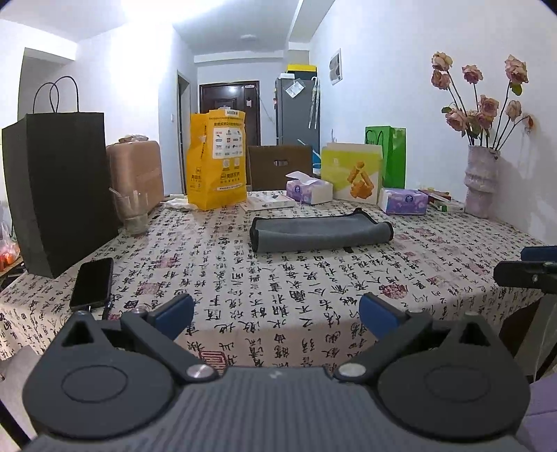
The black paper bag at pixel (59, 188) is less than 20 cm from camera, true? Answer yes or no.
no
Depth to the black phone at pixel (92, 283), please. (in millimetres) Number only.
350
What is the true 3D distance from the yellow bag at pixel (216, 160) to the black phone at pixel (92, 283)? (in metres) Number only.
0.510
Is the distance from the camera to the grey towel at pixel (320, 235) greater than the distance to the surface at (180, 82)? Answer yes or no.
no
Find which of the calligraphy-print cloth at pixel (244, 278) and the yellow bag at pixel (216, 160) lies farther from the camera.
yellow bag
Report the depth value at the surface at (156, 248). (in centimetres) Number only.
51.9
